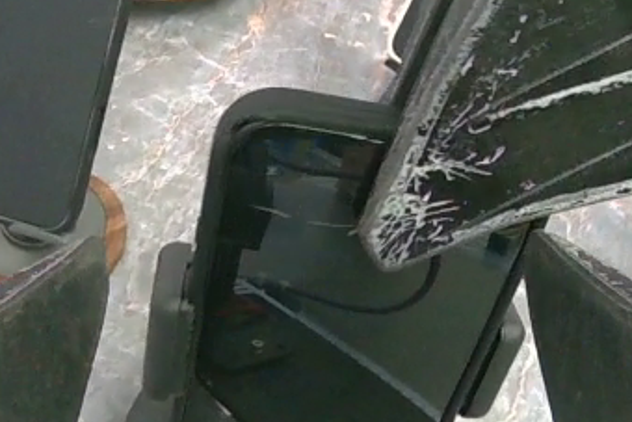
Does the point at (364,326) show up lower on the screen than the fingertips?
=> Yes
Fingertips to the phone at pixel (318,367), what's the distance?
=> About 1.6 inches
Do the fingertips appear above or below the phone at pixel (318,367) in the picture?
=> Above
